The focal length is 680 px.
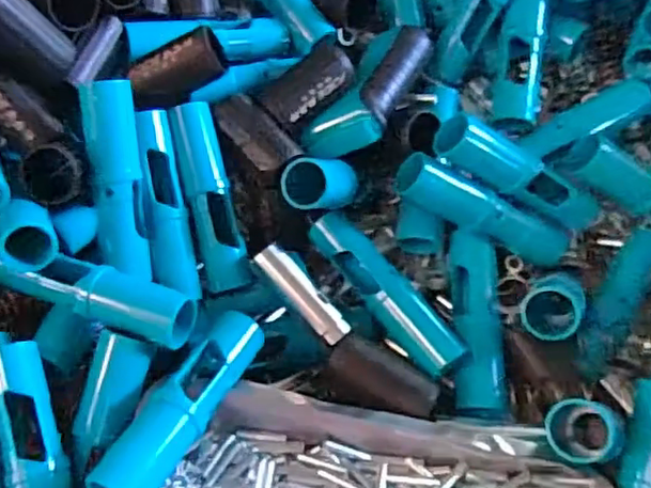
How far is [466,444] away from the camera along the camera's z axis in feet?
1.263

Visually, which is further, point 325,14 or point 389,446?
point 325,14

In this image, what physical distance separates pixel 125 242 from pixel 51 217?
0.047 m

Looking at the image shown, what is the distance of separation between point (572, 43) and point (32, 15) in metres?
0.376

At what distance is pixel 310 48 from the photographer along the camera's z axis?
0.484m

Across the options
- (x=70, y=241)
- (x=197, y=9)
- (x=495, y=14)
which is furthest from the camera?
(x=495, y=14)

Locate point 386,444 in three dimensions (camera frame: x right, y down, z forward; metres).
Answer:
(0.031, 0.108, 0.380)

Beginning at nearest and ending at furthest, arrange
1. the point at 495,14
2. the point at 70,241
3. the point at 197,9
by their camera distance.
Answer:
1. the point at 70,241
2. the point at 197,9
3. the point at 495,14

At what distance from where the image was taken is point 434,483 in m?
0.370

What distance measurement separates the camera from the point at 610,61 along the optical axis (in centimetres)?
52.4

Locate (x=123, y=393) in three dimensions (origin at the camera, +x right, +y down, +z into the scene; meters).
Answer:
(-0.106, 0.078, 0.345)

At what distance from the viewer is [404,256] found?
0.482 m

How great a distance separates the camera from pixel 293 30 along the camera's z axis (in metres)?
0.483

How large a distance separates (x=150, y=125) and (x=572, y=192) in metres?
0.282

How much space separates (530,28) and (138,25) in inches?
10.69

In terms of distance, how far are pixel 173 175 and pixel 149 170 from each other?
0.057ft

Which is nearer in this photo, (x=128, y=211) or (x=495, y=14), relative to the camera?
(x=128, y=211)

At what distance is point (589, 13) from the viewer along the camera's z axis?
0.517m

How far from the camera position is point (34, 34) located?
35.6 centimetres

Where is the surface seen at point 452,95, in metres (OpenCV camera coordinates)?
(0.087, -0.105, 0.496)

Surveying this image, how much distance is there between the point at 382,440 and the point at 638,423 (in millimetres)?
134

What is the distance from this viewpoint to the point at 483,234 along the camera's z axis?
1.536 ft

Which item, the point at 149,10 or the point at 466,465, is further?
the point at 149,10
